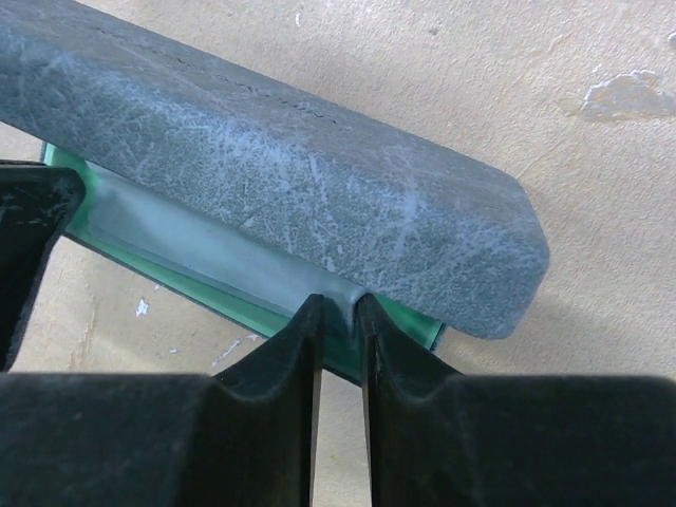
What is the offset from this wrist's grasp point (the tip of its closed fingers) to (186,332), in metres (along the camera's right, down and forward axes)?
(-0.066, 0.015, 0.025)

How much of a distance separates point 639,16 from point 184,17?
0.490 feet

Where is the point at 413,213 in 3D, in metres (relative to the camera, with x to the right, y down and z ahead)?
(0.010, -0.007, 0.062)

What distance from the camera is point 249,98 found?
86 millimetres

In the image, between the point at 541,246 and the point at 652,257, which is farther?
the point at 652,257

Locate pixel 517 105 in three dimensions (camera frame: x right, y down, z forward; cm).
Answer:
(5.5, -4.9, 13.1)

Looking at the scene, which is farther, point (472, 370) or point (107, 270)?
point (107, 270)

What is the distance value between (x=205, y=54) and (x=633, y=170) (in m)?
0.135

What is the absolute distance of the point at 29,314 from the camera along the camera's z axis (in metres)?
0.129

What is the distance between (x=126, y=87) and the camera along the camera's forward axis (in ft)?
0.226

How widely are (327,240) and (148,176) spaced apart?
0.035 m

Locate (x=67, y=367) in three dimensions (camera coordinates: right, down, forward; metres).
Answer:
(-0.131, 0.051, 0.194)

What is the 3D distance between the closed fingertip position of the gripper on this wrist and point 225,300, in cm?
4.5

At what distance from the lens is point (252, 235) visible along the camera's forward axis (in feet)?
0.234

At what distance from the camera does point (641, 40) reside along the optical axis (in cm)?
12.1

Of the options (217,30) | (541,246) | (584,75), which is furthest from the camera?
(217,30)

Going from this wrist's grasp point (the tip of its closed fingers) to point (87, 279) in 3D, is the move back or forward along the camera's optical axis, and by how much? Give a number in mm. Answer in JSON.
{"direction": "forward", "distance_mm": 32}

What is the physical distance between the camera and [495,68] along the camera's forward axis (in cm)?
13.1

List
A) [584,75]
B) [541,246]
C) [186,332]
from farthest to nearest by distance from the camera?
[186,332] → [584,75] → [541,246]

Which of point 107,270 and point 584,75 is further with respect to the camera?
point 107,270

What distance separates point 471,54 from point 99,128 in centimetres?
11.1

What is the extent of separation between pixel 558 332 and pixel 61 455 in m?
0.145

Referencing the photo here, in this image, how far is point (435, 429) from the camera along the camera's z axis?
0.147 feet

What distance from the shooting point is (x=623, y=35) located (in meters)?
0.122

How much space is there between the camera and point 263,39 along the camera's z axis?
0.477 ft

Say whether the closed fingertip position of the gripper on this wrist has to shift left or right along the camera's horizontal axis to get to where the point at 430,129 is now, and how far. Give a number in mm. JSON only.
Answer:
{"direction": "right", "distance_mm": 30}

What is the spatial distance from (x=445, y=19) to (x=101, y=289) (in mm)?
173
